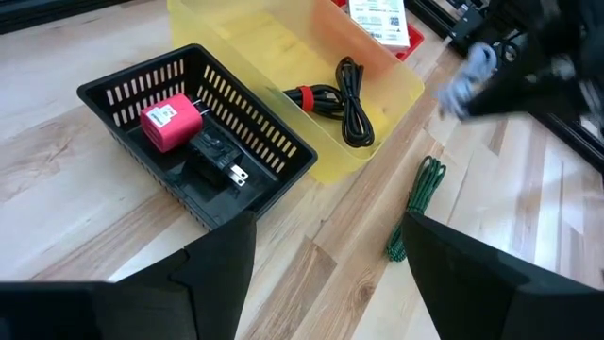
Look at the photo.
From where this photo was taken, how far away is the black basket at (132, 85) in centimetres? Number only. 24.5
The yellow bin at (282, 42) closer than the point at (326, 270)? No.
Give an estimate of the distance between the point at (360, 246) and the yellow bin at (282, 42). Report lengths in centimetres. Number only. 28.4
